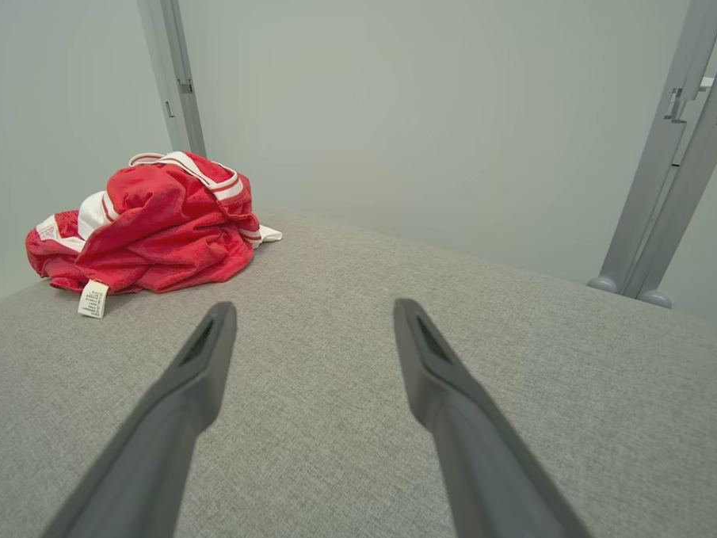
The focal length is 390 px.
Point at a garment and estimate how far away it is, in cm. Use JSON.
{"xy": [164, 234], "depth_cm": 36.7}
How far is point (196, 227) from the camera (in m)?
0.38
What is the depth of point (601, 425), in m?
0.21
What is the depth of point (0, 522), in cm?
20.8
